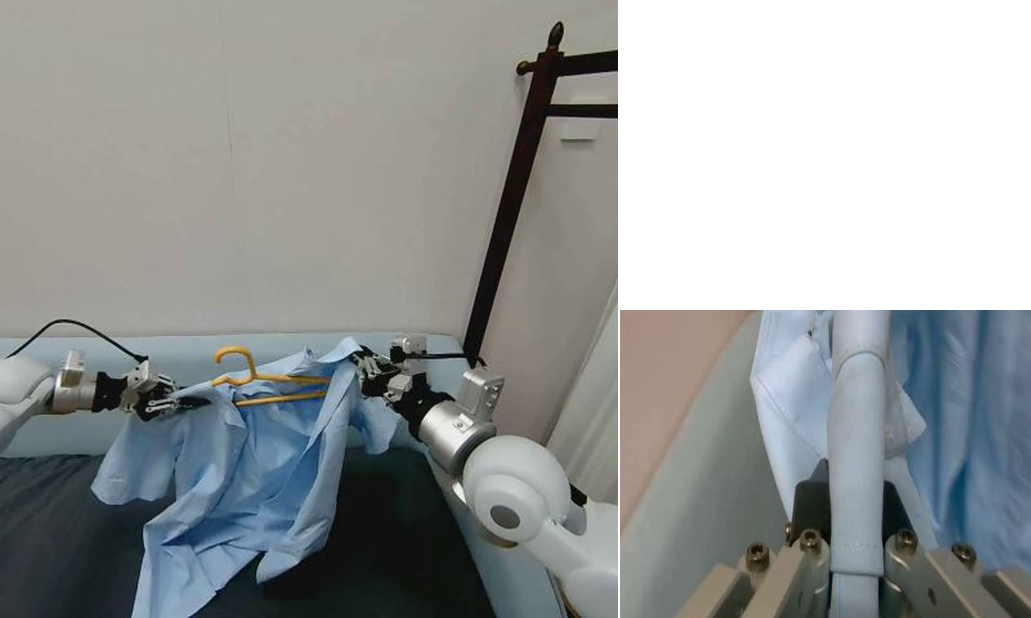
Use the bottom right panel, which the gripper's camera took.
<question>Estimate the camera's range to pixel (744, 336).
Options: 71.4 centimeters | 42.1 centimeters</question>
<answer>71.4 centimeters</answer>
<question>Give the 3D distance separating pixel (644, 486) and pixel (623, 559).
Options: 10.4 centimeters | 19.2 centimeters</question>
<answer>10.4 centimeters</answer>
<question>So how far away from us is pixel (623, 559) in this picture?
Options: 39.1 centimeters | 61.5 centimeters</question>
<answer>39.1 centimeters</answer>
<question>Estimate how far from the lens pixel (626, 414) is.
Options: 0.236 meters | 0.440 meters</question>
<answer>0.440 meters</answer>
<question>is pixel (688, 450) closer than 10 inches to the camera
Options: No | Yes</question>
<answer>No</answer>
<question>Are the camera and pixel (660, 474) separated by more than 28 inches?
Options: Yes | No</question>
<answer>No</answer>
